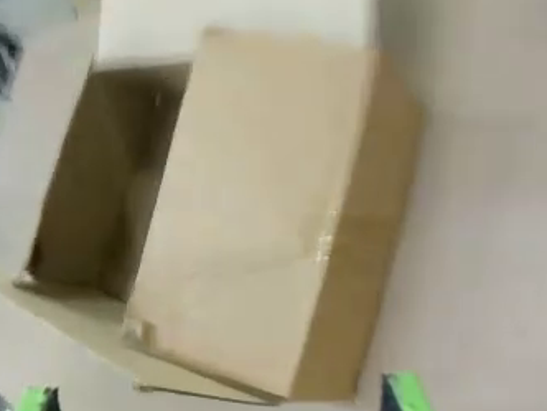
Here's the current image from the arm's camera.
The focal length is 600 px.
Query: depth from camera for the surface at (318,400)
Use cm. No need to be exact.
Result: That's 41 centimeters.
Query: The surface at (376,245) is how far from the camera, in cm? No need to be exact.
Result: 44 centimeters.
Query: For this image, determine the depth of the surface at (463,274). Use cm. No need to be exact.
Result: It's about 43 centimeters away.
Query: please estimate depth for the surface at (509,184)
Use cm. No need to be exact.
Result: About 43 centimeters from the camera.
